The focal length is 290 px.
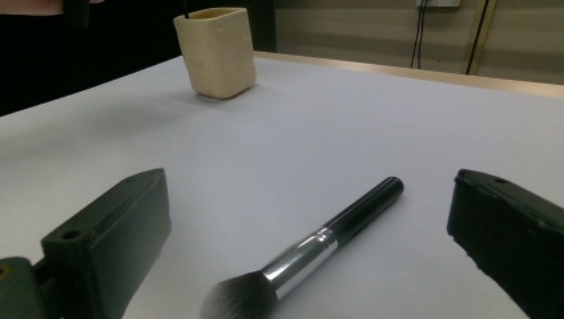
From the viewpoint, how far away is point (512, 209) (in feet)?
0.218

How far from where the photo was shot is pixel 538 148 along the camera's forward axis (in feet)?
0.825

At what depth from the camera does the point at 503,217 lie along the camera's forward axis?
0.226 feet

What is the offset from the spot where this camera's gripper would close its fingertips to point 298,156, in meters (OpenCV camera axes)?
(0.008, -0.009, 0.168)

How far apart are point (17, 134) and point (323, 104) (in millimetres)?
415

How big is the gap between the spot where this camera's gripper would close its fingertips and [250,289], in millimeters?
75

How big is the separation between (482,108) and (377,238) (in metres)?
0.232

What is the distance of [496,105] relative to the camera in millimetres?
321

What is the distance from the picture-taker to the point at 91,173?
0.965 ft

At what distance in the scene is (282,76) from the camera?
0.469 metres

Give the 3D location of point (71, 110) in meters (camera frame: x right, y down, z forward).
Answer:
(-0.325, -0.074, 0.443)

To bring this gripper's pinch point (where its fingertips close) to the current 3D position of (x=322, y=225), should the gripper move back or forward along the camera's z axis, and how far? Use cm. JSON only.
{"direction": "forward", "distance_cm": 7.8}

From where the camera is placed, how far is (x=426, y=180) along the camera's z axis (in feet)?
0.766

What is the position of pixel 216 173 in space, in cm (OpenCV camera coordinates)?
(-6.1, 1.4, 27.2)

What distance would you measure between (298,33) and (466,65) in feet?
2.836

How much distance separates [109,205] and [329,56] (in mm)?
1675

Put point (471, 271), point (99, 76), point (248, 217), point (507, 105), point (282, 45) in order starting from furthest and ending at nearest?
point (282, 45), point (99, 76), point (507, 105), point (248, 217), point (471, 271)

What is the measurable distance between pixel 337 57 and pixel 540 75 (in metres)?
0.883

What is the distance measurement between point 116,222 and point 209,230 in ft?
0.517

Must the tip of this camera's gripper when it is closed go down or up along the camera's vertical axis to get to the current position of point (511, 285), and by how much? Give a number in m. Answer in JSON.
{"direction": "down", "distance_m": 0.024}

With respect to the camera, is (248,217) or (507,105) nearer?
(248,217)

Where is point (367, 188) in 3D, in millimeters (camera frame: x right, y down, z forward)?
(70, 24, 234)

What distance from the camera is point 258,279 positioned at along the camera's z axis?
15.3 cm

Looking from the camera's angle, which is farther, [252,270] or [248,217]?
[248,217]

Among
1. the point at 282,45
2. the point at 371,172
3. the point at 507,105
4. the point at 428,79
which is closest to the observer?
the point at 371,172

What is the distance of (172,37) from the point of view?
36.87 inches

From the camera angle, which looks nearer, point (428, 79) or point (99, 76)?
point (428, 79)
